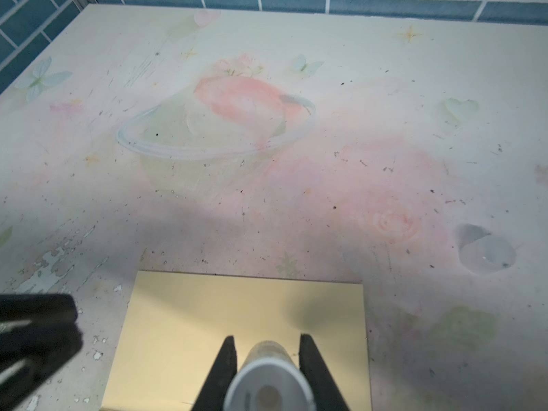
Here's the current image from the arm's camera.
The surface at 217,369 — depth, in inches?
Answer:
~2.8 inches.
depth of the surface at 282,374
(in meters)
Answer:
~0.071 meters.
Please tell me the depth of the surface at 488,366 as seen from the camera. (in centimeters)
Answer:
~17.3 centimeters.
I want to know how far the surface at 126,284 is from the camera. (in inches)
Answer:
~9.1 inches.
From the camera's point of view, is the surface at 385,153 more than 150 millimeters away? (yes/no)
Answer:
Yes.
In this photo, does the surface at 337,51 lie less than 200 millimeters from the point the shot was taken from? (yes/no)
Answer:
No.
